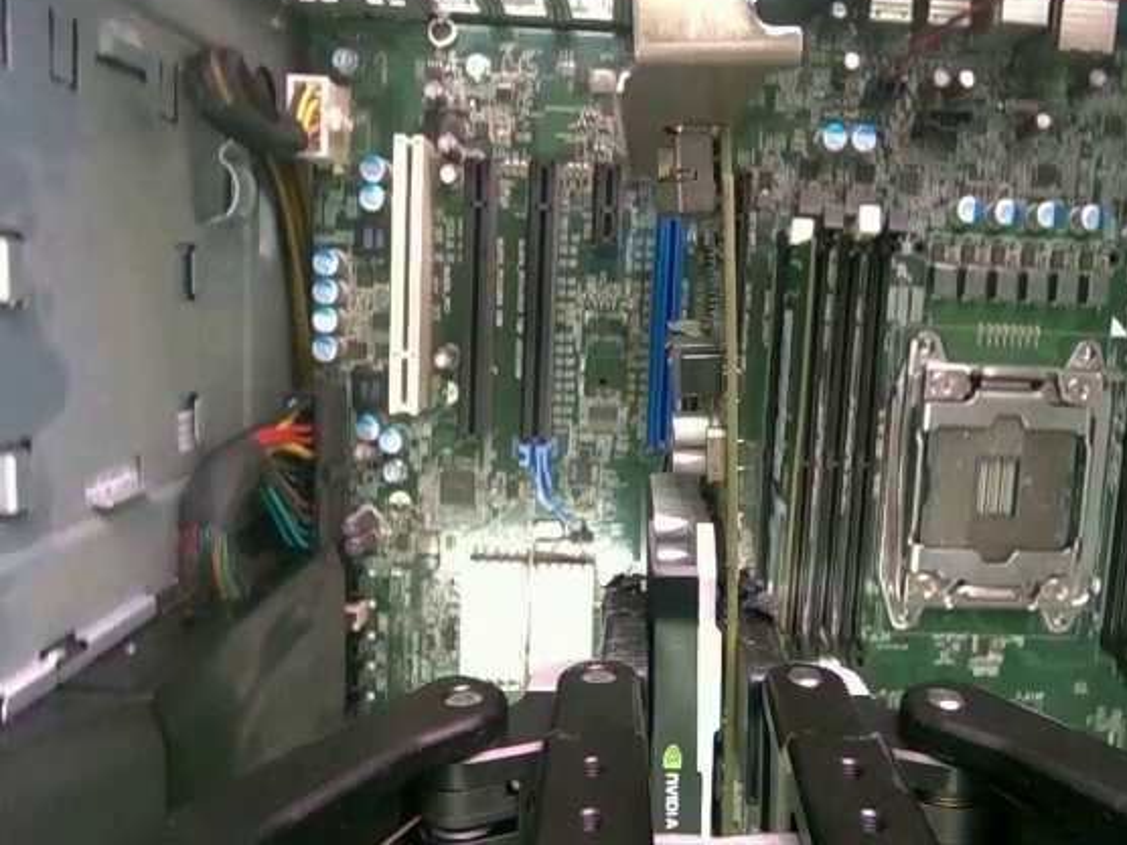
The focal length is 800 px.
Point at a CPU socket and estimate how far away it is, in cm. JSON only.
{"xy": [998, 448], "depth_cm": 26.8}
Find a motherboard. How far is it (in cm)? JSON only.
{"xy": [1016, 248], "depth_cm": 26.3}
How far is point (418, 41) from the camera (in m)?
0.251
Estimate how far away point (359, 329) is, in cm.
25.8
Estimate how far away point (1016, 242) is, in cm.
26.3
